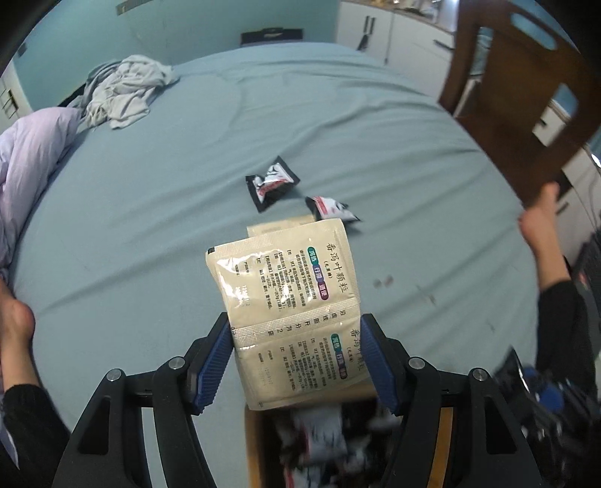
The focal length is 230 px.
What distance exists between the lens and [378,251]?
0.260m

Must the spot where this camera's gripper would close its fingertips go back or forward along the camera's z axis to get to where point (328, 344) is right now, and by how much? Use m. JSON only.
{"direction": "back", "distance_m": 0.022}

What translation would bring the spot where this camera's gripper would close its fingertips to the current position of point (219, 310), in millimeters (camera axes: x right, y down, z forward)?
(-80, 22, 94)

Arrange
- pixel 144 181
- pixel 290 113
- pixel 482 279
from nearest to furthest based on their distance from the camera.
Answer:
pixel 482 279
pixel 144 181
pixel 290 113

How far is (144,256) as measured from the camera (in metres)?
0.242

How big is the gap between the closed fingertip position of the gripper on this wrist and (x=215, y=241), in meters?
0.165

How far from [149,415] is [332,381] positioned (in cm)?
21.9

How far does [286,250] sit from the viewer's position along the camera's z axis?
11.3 centimetres

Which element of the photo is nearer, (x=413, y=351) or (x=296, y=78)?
(x=413, y=351)

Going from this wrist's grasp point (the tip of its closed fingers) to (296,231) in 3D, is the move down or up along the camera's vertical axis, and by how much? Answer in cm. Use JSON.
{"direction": "up", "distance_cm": 4.7}

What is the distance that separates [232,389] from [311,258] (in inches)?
6.59

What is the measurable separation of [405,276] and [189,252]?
25.4cm

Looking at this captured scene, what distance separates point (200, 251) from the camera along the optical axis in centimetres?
25.0

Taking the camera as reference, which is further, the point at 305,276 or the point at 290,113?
the point at 290,113

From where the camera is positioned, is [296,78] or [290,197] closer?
[290,197]

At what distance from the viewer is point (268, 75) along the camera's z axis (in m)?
0.433

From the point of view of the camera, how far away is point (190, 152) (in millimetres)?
318

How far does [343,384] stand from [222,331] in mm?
69

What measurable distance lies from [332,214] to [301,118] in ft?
0.778

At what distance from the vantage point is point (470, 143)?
384mm

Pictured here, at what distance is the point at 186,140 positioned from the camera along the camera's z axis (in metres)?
0.331

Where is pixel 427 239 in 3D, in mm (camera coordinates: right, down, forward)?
(171, -21, 270)

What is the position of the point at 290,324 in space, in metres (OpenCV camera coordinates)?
(-0.003, 0.033, 0.108)

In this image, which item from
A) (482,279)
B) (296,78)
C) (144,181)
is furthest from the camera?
(296,78)

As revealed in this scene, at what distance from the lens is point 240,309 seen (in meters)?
0.108

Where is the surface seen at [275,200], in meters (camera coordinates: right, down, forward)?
(-0.028, -0.069, 0.281)

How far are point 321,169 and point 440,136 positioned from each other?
312 mm
